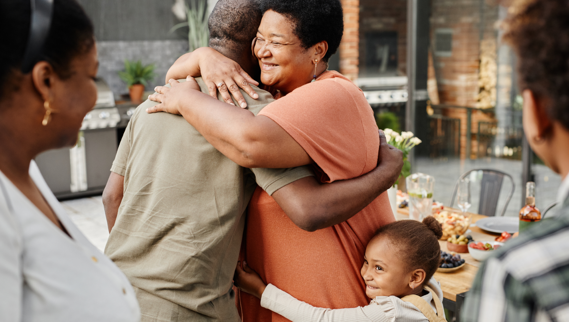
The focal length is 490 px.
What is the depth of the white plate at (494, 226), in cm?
272.5
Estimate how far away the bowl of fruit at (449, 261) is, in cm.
210.4
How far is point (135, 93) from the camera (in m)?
6.207
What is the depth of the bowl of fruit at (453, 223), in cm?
253.7
